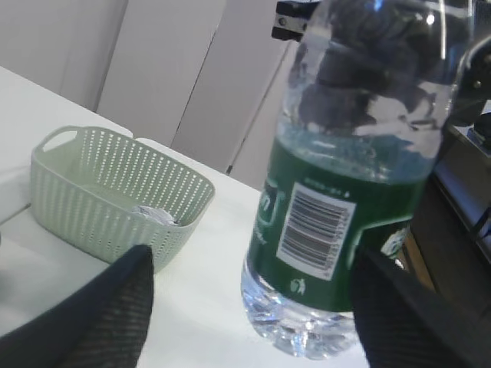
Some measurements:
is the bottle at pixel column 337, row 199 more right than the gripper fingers yes
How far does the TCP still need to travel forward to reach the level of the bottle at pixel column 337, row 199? 0.010 m
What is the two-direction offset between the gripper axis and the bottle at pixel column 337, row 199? right: 0.028 m; up: 0.020 m
